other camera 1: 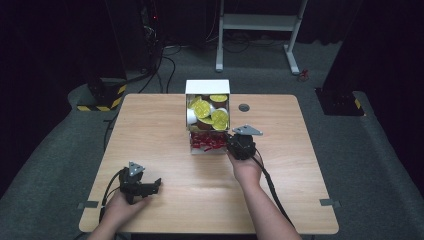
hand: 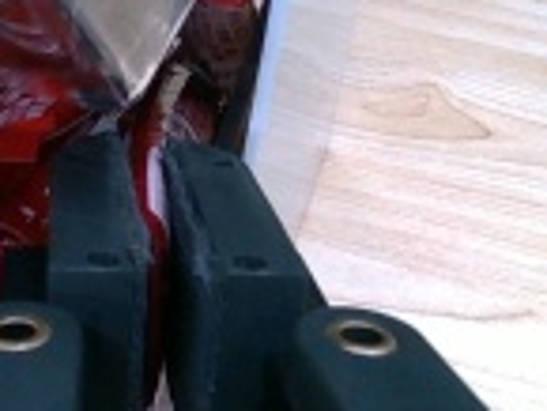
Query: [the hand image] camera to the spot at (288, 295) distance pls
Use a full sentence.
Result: Looking through the camera, the spot at (288, 295) is about 3.2 in away.
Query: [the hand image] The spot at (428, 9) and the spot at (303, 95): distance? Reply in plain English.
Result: Straight-line distance, the spot at (428, 9) to the spot at (303, 95): 6.3 in.
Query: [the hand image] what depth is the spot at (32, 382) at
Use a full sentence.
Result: The camera sees the spot at (32, 382) at a depth of 2.5 in.
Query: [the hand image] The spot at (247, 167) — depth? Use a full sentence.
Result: The image puts the spot at (247, 167) at a depth of 4.0 in.
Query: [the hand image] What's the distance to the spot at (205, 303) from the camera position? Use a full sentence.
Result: From where the picture was taken, the spot at (205, 303) is about 3.1 in away.
